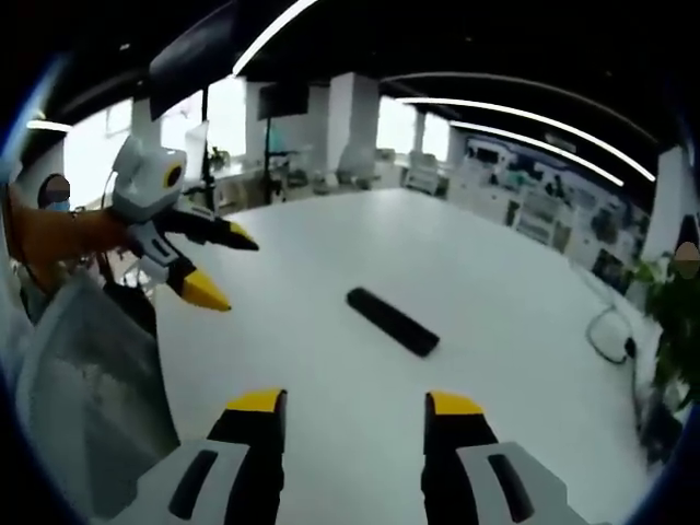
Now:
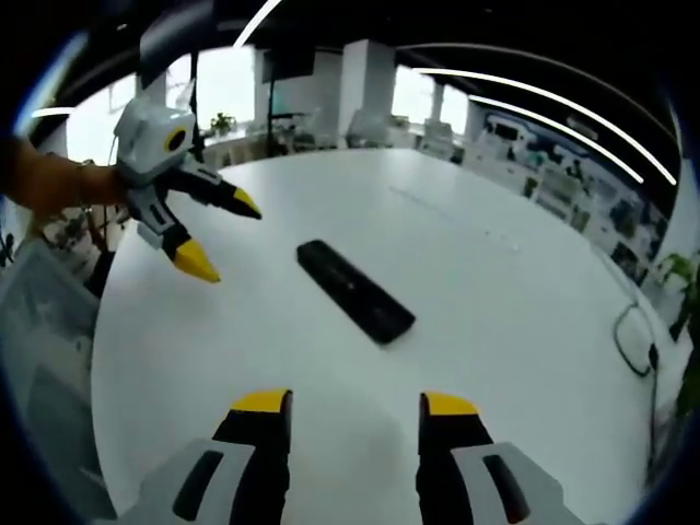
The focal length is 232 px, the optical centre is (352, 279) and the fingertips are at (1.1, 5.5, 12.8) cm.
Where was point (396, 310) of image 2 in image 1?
[417, 330]
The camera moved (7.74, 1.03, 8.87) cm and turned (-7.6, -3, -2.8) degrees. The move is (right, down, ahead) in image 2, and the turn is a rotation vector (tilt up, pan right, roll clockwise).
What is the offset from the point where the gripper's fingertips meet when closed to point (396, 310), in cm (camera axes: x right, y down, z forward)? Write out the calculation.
In image 1: (417, 330)
Lens distortion: too large to triangulate
Depth ≈ 19.7 cm
Right of the camera = (x − centre x) × depth ÷ focal length = (396 − 352) × 19.7 ÷ 232 = 3.7 cm
Down from the camera = (y − centre y) × depth ÷ focal length = (310 − 279) × 19.7 ÷ 232 = 2.6 cm
From the fingertips = (right, down, depth) − fingertips = (3.7, 2.6, 19.7) − (1.1, 5.5, 12.8) = (2.6, -2.9, 6.9) cm
If I closed now, would that point be between the fingertips? no
